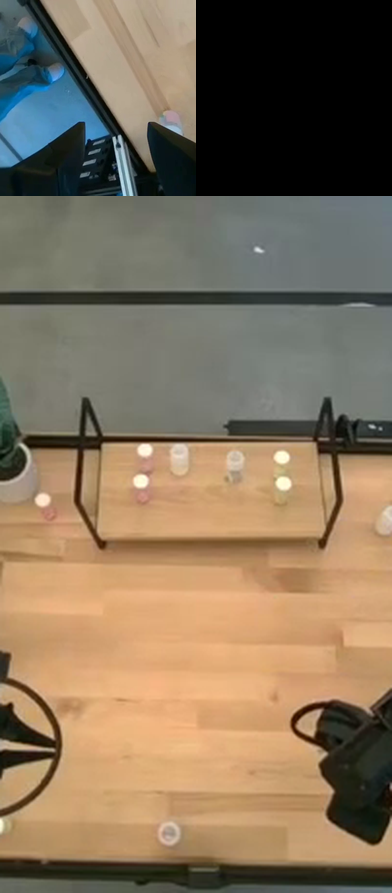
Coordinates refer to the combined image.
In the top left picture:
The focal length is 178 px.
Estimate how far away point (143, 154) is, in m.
0.352
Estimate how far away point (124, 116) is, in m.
0.325
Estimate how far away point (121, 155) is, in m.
0.330
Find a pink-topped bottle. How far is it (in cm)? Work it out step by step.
Position in the image: (169, 120)
Edges: (161, 115), (181, 125)
Size in pixels = sqrt((181 - 161)**2 + (125 - 115)**2) = 22 px
Real size ~ 3.4 cm
Distance from the camera = focal length * real size / size in pixels = 178 * 3.4 / 22 = 27.5 cm
